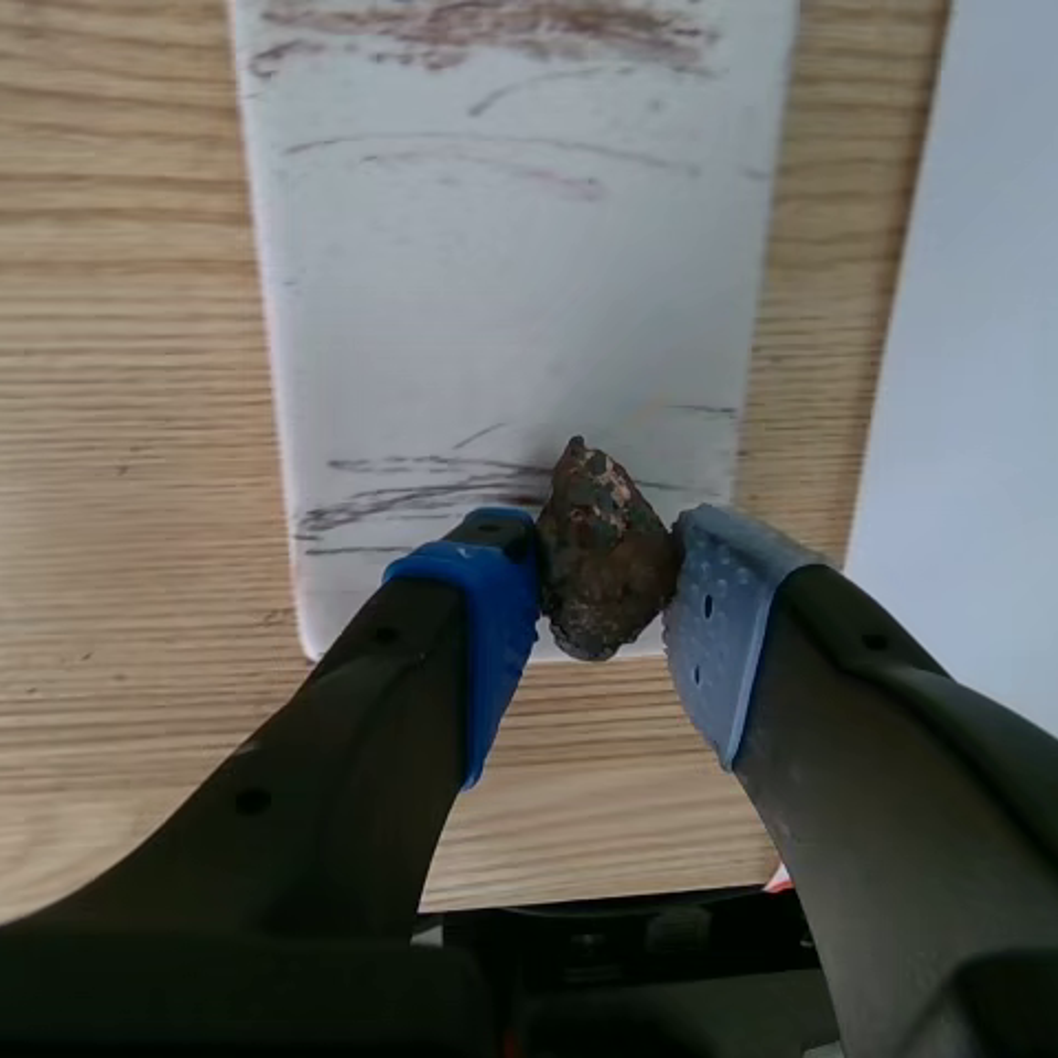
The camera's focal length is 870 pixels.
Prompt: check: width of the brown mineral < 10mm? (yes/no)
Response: No.

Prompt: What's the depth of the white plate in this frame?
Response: About 98mm.

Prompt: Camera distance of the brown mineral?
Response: About 125mm.

